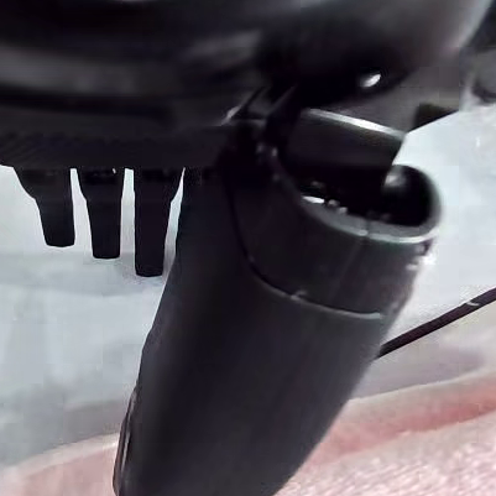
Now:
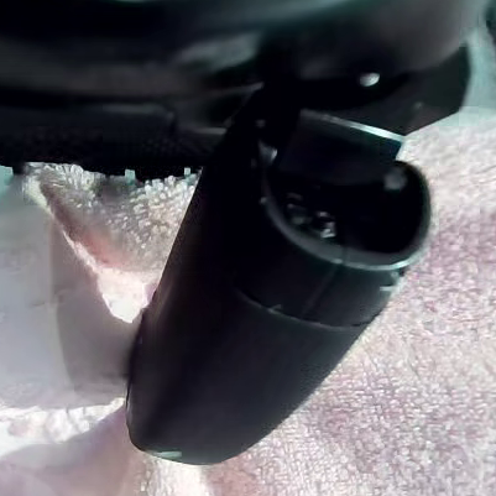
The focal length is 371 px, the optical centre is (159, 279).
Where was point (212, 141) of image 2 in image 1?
on the gripper
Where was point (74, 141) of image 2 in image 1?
on the gripper
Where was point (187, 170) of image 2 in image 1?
on the gripper
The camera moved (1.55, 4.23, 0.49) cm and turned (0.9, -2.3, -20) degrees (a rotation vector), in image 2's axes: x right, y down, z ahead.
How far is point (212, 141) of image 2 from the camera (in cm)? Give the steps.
Match in image 1: it moves with the camera, so can't triangulate
Depth ~ 6.4 cm
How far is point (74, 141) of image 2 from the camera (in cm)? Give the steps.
Match in image 1: it moves with the camera, so can't triangulate
Depth ~ 6.5 cm
